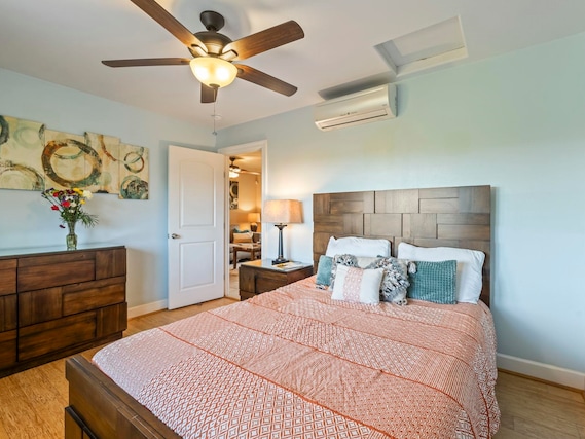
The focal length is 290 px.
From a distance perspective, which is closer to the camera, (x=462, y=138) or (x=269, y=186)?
(x=462, y=138)

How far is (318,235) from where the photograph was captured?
3.16 meters

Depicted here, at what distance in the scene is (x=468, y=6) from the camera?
1711 millimetres

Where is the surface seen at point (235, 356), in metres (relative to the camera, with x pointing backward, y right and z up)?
(-1.25, -0.24, -0.58)

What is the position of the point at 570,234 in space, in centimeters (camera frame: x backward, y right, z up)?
(-199, 197, -11)

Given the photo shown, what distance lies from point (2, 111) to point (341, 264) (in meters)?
3.25

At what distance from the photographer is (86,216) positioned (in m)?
3.09

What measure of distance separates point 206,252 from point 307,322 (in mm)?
2756

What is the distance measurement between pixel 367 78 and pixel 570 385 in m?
2.87

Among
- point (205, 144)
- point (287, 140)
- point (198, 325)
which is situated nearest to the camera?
point (198, 325)

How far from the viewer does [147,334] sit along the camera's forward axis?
1484mm

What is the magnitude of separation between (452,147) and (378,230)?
955mm

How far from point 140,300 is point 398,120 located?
3.57 m

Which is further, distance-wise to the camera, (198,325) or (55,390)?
(55,390)

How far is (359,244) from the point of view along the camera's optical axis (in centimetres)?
269

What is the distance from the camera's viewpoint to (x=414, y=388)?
990 millimetres

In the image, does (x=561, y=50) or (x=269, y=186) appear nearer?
(x=561, y=50)

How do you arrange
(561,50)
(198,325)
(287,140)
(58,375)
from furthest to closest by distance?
(287,140) → (58,375) → (561,50) → (198,325)

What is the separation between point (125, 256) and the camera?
307cm

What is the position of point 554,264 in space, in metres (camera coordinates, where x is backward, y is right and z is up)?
(-2.05, 1.91, -0.33)

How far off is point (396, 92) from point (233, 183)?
5.96 metres

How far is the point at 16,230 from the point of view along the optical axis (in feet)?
9.09

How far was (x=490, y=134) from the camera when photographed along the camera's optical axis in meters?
2.27
